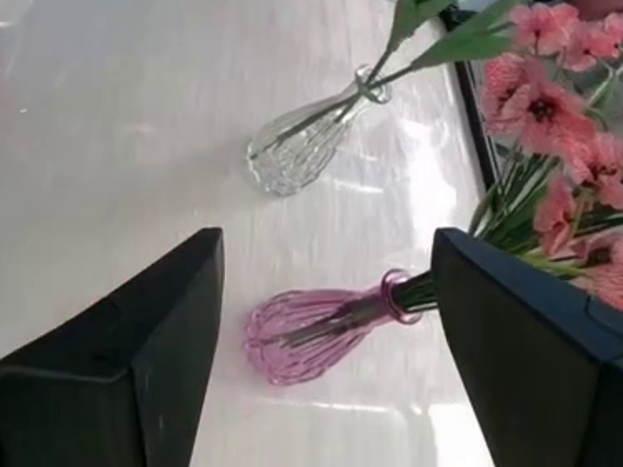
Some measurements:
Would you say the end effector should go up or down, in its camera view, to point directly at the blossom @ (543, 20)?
up

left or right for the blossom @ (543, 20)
right

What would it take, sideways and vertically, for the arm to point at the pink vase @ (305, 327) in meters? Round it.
left by 0.00, down by 0.19

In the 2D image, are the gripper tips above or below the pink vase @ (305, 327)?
above

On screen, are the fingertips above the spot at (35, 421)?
yes

